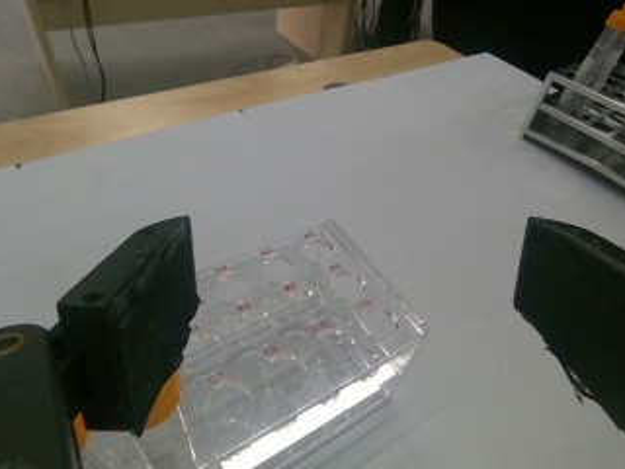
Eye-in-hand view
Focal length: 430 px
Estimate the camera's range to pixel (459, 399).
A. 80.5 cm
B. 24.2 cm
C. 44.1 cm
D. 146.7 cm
B
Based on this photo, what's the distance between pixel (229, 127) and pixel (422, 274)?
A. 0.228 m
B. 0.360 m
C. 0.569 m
A
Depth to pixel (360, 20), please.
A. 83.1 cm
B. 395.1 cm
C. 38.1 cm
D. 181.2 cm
D
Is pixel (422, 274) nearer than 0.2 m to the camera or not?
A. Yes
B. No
B
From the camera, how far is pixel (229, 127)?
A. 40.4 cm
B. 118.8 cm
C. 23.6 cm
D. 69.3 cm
A
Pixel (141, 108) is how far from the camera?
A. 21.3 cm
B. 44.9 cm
B
